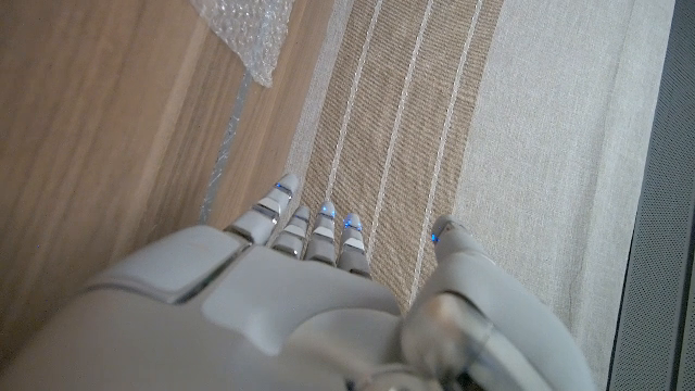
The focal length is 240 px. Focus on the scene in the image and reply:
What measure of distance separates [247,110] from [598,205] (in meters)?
0.756

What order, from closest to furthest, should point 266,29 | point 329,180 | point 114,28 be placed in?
point 114,28 → point 266,29 → point 329,180

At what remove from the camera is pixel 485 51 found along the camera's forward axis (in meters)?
0.548

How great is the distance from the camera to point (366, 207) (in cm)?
50.4

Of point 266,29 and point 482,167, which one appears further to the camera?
point 482,167

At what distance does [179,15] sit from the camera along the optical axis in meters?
0.134

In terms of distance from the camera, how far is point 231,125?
22.9 cm

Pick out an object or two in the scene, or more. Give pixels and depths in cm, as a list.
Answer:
- bubble wrap [249, 26]: 20.4 cm

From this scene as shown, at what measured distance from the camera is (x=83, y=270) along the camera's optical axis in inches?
4.73

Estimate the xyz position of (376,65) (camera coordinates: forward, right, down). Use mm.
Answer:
(522, 53, -277)

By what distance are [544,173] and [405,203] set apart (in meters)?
0.333

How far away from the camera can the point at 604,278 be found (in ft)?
1.812

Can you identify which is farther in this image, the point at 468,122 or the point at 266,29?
the point at 468,122

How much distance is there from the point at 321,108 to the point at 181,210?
0.378 m

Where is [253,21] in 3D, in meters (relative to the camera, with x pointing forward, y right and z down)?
(0.209, -0.085, -0.146)

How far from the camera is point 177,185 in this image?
17.4cm

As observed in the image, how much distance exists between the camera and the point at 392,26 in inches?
20.86

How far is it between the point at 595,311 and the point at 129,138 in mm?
828
